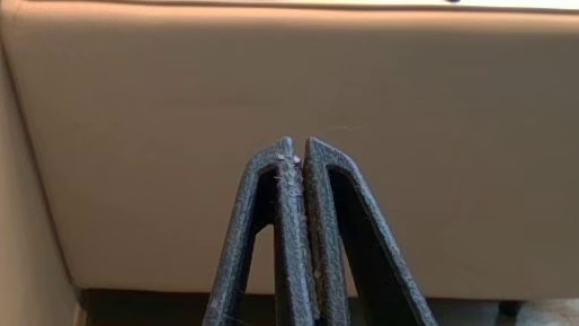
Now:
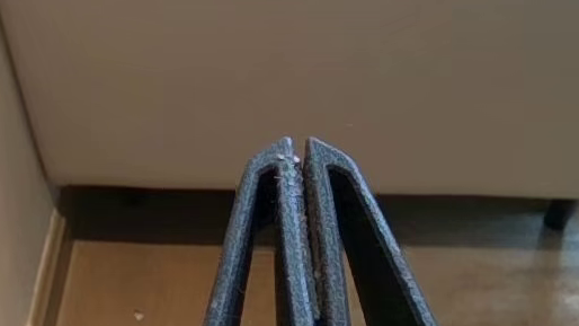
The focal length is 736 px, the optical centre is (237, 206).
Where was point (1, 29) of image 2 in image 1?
[39, 181]
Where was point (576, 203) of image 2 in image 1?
[524, 301]
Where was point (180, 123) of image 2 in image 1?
[186, 247]
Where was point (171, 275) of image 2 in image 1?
out of view
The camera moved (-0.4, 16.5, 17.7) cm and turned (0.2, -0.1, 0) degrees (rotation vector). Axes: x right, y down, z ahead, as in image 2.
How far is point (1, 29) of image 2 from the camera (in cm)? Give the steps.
Same point in image 1: (39, 181)
Lens distortion: small
With the camera's turn undone = (39, 181) rotated by (-0.2, 0.1, 0) degrees = (40, 184)
Shift in y = 184 − 29 = 155 px
Pixels from centre = 184 − 206 = -22 px
Depth = (focal length × move down − pixels from centre × move ahead) / shift = (736 × 16.5 − (-22) × 17.7) / 155 = (12144 − (-389.4)) / 155 = 12533.4 / 155 = 80.9 cm
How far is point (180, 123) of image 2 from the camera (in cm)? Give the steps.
Same point in image 1: (186, 247)
Lens distortion: small
With the camera's turn undone = (186, 247) rotated by (-0.2, 0.1, 0) degrees = (187, 250)
Shift in y = 250 − 123 = 127 px
Pixels from centre = 250 − 206 = 44 px
Depth = (focal length × move down − pixels from centre × move ahead) / shift = (736 × 16.5 − 44 × 17.7) / 127 = (12144 − 778.8) / 127 = 11365.2 / 127 = 89.5 cm
